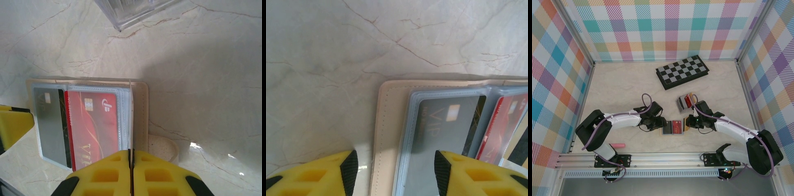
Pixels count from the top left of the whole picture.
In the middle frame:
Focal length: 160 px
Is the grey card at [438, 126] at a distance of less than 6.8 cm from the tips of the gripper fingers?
yep
